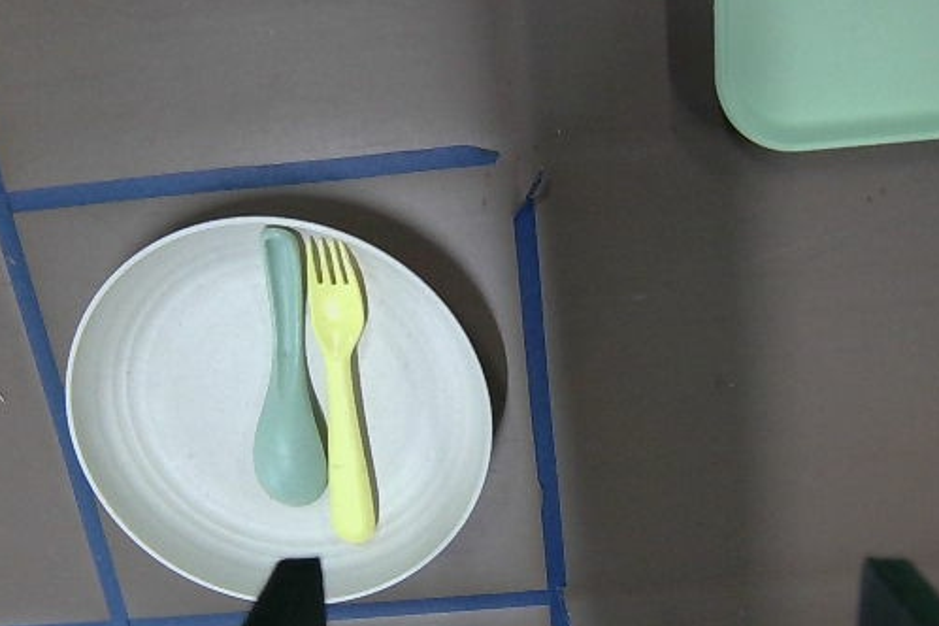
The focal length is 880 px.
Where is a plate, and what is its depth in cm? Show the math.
Position in the image: (166, 379)
Edges: (66, 403), (490, 413)
Apparent span = sqrt((490 - 66)**2 + (413 - 403)**2) = 424 px
Physical span ~ 21.2 cm
Depth = focal length * physical span / apparent span = 880 * 21.2 / 424 = 44.0 cm
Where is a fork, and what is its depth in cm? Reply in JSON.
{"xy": [334, 287], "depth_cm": 42.4}
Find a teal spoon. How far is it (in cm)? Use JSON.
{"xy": [289, 445], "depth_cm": 45.0}
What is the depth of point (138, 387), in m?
0.454
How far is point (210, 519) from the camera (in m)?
0.480
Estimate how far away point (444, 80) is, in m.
0.406
